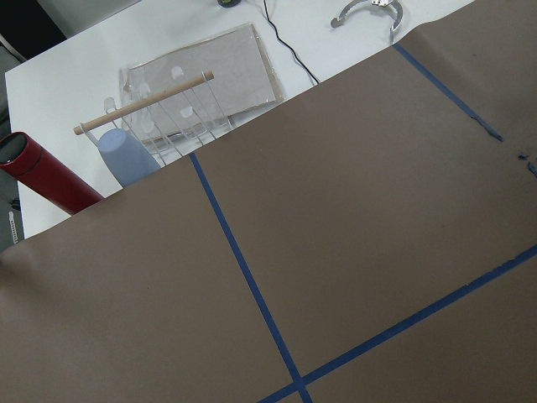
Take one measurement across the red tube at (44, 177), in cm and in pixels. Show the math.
Real size ≈ 6.2 cm
Edges: (34, 190), (59, 160)
Size in pixels = √((59 - 34)² + (190 - 160)²) = 39 px
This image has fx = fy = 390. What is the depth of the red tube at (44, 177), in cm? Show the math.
Distance from the camera = focal length × real size / size in pixels = 390 × 6.2 / 39 = 62.0 cm
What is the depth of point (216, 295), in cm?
53.6
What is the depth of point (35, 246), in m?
0.644
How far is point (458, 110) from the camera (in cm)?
58.7
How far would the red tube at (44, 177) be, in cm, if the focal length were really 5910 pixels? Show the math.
Distance from the camera = focal length × real size / size in pixels = 5910 × 6.2 / 39 = 939.5 cm
